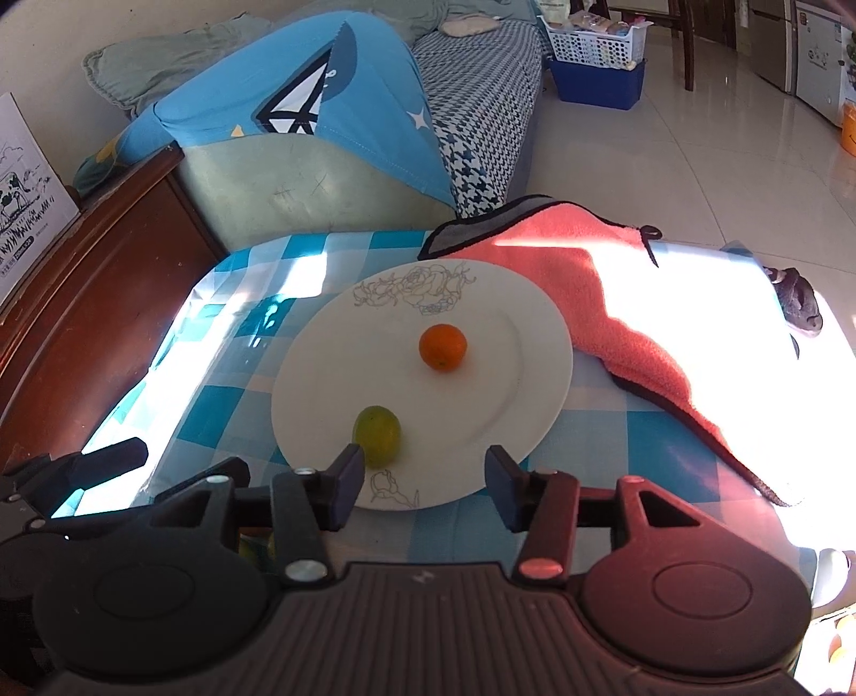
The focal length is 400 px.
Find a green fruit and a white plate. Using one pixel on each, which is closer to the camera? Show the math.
Green fruit: at (375, 426), depth ≈ 21.8 cm
White plate: at (354, 356), depth ≈ 28.8 cm
Depths: 21.8 < 28.8
Closer to the camera: green fruit
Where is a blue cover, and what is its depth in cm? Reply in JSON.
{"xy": [337, 78], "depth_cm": 27.5}
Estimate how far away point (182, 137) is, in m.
0.351
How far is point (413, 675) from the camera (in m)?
0.037
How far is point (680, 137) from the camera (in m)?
1.033
